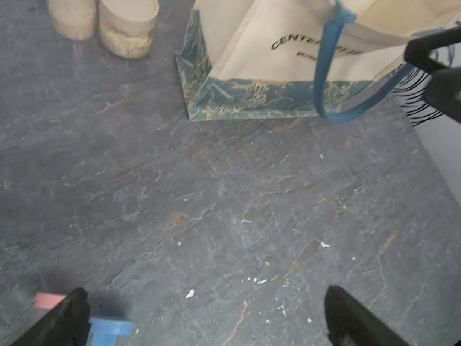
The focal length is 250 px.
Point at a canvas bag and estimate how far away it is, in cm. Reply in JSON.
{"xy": [312, 6], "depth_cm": 24.5}
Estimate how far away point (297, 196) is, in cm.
40.4
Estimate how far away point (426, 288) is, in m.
0.422
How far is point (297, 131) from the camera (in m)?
0.464
